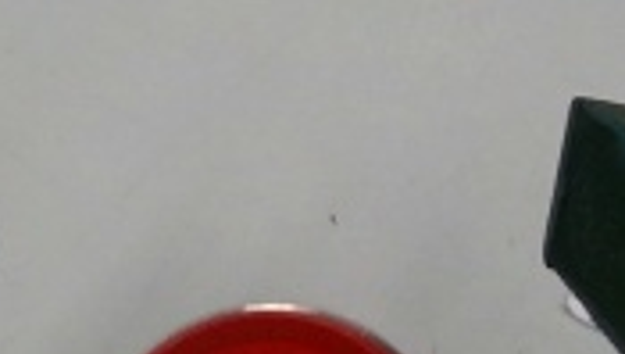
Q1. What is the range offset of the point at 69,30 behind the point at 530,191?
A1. 56 mm

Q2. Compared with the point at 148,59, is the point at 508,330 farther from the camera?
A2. nope

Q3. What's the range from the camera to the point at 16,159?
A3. 227 mm

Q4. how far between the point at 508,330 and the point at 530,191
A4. 38 mm

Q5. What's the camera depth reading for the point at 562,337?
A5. 178 mm

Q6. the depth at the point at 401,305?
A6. 186 mm

